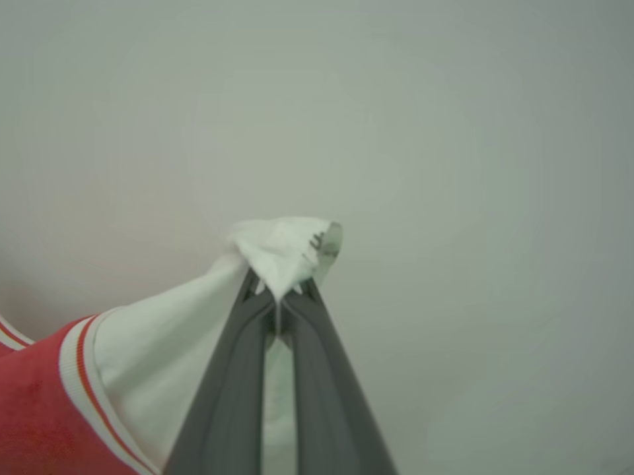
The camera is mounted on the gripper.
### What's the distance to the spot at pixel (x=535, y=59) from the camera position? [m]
0.232

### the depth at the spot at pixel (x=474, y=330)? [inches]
10.9

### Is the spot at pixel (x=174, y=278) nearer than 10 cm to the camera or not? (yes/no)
No

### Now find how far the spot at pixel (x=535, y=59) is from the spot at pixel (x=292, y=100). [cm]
16.9

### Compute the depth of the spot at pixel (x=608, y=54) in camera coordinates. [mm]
233

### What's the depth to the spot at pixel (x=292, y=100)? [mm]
223

